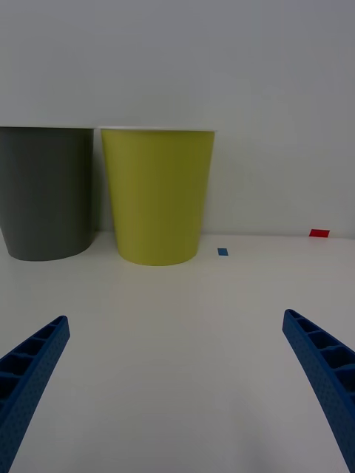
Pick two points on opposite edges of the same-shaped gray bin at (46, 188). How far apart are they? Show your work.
Real size ≈ 22.6 cm
Edges: (46, 128), (46, 259)
Apparent size = 259 − 128 = 131 px
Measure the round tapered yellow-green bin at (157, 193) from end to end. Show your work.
Real size ≈ 22.6 cm
Edges: (155, 265), (157, 129)
Apparent size = √((157 − 155)² + (265 − 129)²) = 136 px
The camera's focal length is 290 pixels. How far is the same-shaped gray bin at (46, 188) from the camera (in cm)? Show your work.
Depth = focal length × real size ÷ apparent size = 290 × 22.6 ÷ 131 = 50.0 cm
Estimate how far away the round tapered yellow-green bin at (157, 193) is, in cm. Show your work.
Depth = focal length × real size ÷ apparent size = 290 × 22.6 ÷ 136 = 48.2 cm
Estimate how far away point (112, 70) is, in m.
0.557
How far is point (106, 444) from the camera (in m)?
0.219
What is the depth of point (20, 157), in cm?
43.7
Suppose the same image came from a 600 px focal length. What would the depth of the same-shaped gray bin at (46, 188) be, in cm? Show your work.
Depth = focal length × real size ÷ apparent size = 600 × 22.6 ÷ 131 = 103.5 cm
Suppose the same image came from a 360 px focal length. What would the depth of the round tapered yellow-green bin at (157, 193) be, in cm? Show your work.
Depth = focal length × real size ÷ apparent size = 360 × 22.6 ÷ 136 = 59.8 cm
